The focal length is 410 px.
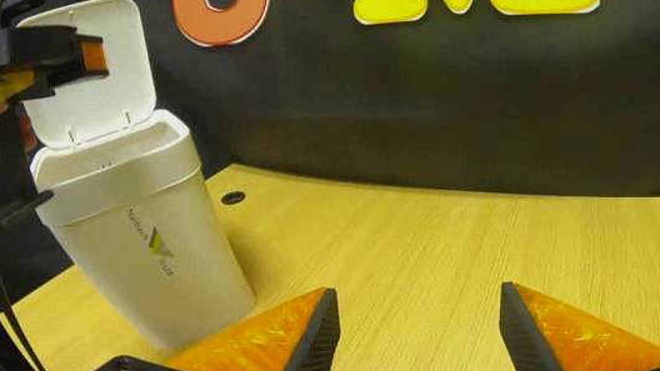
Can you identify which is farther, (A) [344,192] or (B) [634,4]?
(A) [344,192]

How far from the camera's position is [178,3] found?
690 mm

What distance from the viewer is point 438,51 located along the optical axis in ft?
1.703

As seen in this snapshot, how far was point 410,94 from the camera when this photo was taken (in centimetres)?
58.4

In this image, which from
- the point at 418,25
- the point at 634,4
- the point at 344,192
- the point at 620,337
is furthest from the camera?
the point at 344,192

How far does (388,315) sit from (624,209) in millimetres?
428

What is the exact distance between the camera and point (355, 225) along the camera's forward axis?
0.668 m

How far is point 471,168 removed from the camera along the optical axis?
632 mm

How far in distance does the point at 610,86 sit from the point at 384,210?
43.0 cm

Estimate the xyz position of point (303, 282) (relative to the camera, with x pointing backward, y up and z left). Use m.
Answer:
(-0.562, -0.159, 0.043)

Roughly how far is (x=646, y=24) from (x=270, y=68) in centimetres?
60.1

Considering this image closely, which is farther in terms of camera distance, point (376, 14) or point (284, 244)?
point (284, 244)

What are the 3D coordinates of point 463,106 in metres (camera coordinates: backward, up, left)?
(-0.560, 0.131, -0.197)

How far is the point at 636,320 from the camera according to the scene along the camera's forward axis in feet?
1.141

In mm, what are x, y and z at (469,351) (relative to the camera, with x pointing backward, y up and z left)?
(-400, -220, -142)

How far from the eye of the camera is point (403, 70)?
22.25 inches

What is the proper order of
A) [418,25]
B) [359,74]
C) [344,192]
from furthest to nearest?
[344,192]
[359,74]
[418,25]

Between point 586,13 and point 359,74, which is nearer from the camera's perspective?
point 586,13

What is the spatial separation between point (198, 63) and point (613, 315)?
843 mm

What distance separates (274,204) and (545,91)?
53.1 cm

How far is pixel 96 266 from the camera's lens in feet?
1.187

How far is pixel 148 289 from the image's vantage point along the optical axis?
410 mm

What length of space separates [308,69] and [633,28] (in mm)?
504
